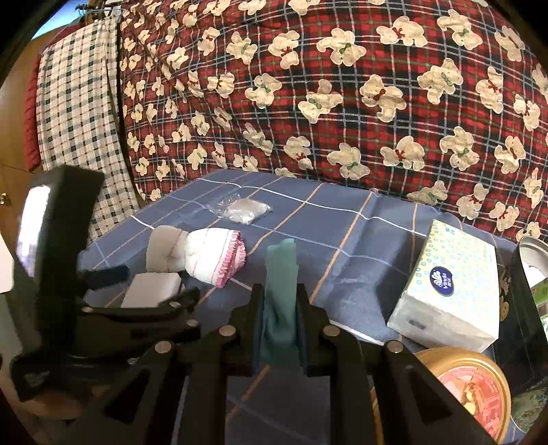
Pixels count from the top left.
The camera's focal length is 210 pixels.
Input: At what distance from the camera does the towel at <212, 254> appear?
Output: 193 mm
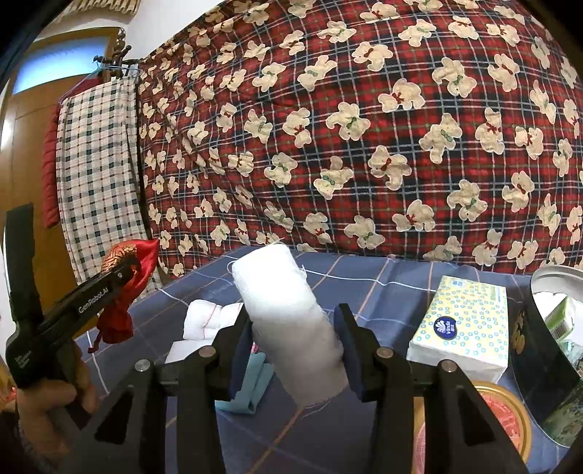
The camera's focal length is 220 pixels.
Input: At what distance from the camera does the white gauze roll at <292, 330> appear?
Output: 92 mm
